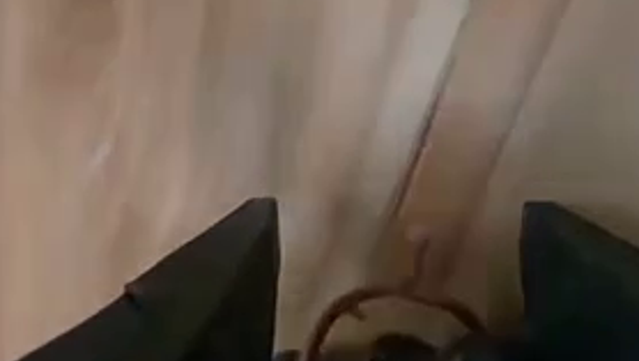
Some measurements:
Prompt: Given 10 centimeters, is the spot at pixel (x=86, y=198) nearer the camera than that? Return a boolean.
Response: False

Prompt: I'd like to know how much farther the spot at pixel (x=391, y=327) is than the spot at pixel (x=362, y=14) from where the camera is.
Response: 2.3 centimeters

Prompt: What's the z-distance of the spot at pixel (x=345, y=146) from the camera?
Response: 11.6 centimeters

